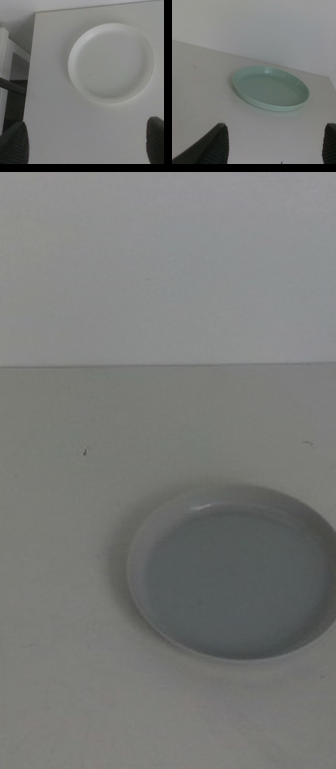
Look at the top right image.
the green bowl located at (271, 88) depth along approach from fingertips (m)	0.376
